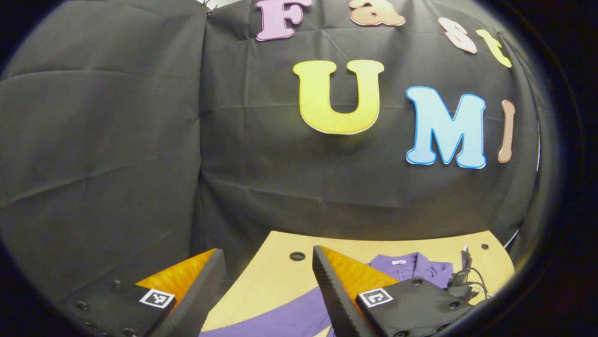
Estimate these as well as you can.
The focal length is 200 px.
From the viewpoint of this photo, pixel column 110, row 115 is 407 mm away.
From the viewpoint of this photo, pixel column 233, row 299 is 409 mm away.
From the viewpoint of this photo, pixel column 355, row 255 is 662 mm away.
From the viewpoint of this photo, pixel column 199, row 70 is 820 mm away.
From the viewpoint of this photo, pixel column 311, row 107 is 722 mm away.
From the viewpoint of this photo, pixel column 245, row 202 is 876 mm away.
